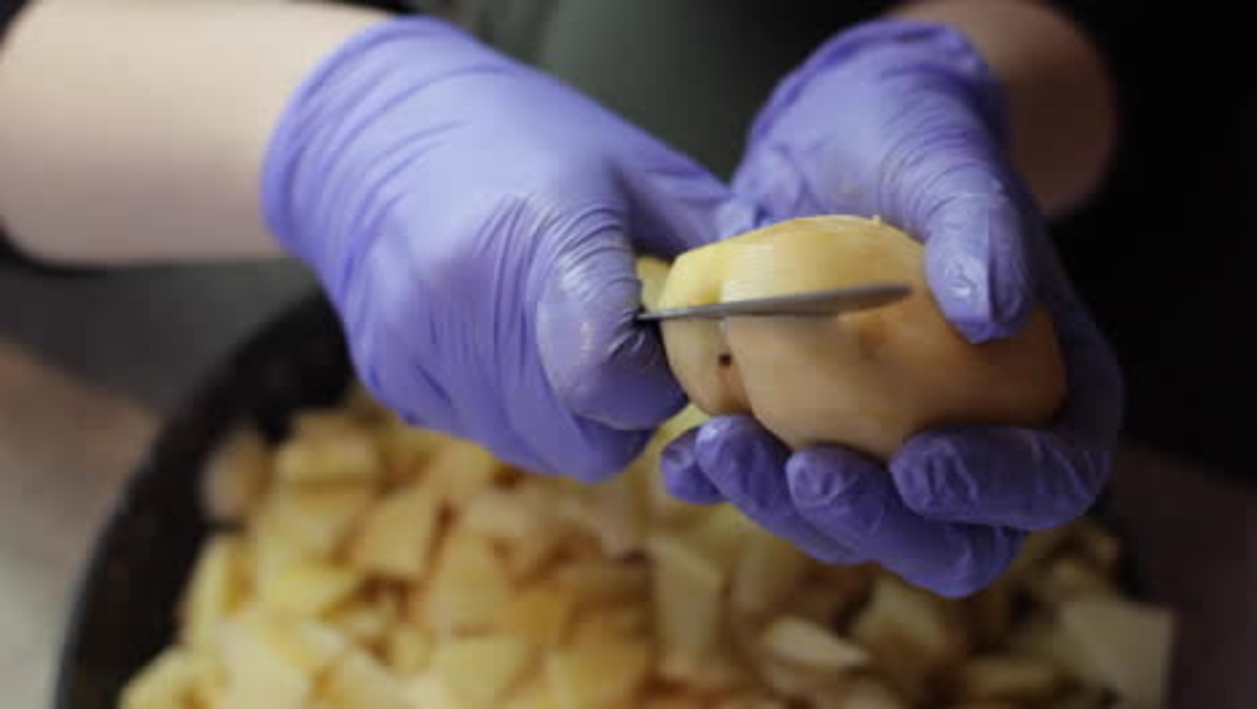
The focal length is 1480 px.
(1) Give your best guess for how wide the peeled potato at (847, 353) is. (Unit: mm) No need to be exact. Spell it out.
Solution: Fifty-four millimetres
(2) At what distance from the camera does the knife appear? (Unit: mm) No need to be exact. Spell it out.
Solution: Three hundred twenty-two millimetres
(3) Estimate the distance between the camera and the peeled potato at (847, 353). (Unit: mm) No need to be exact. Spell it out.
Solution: Three hundred forty-five millimetres
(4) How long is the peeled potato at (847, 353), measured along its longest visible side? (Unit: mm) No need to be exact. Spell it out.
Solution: Ninety-seven millimetres
